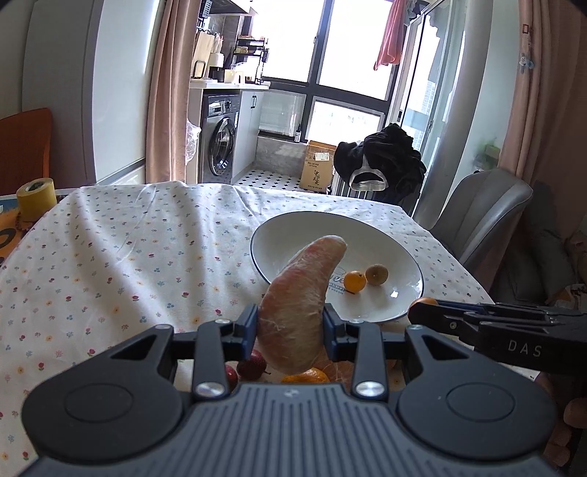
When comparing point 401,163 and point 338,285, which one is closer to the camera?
point 338,285

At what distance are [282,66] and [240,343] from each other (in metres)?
2.955

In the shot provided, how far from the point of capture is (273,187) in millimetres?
2474

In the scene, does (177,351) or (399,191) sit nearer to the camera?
(177,351)

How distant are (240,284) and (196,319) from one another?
6.8cm

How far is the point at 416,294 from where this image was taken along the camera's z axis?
0.889 ft

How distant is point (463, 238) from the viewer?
3.404ft

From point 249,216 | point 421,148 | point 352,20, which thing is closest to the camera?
point 249,216

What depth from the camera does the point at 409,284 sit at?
29.7 centimetres

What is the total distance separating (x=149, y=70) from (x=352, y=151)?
3.222ft

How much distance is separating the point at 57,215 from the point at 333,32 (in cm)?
279.2

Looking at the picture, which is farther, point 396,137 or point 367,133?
point 367,133

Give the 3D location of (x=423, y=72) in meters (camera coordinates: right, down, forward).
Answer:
(1.063, -1.368, 1.667)

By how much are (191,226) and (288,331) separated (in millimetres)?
282

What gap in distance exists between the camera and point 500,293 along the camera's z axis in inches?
41.06

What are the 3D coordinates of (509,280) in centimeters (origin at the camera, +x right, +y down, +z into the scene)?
(106.8, 17.8, 100.3)

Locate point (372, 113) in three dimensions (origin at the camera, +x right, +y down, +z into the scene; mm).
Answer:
(842, -1328, 2465)

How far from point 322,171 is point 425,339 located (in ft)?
8.096

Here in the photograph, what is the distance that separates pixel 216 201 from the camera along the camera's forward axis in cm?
45.1

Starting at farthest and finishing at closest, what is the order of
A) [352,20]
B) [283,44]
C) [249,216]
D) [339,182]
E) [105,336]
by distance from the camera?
[283,44] > [352,20] > [339,182] > [249,216] > [105,336]

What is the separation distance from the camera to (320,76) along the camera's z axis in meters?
2.344

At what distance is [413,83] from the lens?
1754 mm

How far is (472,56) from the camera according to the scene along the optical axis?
2.717 feet
